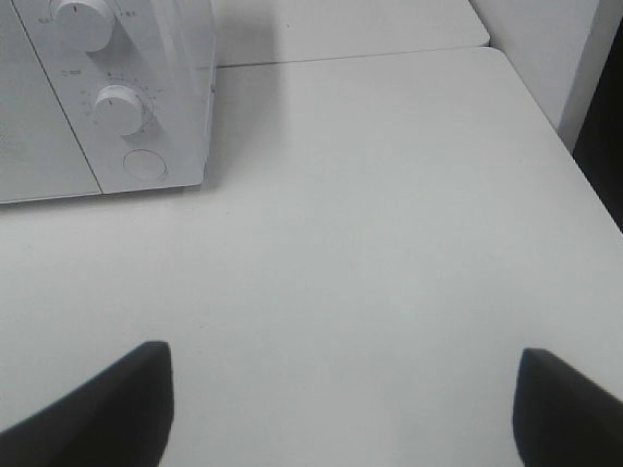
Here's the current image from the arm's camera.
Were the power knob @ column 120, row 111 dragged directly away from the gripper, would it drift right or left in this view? left
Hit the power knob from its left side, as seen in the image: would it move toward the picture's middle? yes
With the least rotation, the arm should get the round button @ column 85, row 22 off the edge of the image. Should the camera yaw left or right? right
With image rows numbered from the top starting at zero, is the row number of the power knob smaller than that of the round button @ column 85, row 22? no
